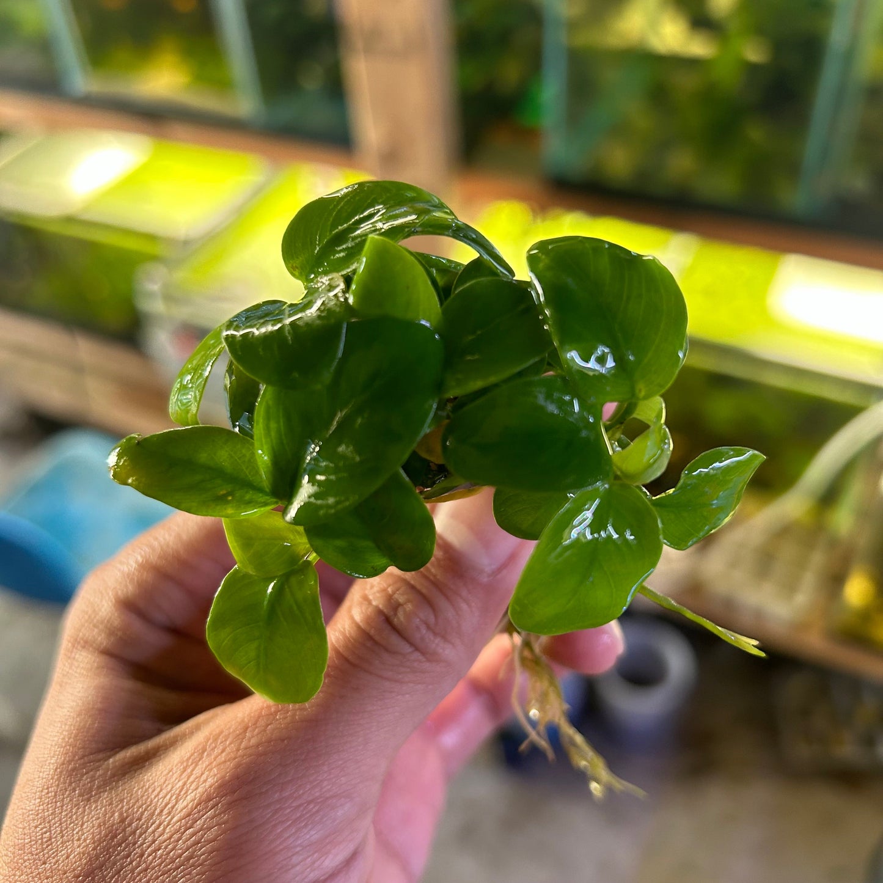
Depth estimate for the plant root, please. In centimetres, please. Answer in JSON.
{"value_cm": 27}
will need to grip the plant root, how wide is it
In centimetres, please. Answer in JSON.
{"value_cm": 1}
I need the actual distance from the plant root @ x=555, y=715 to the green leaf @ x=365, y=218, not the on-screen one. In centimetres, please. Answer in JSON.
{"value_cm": 12}
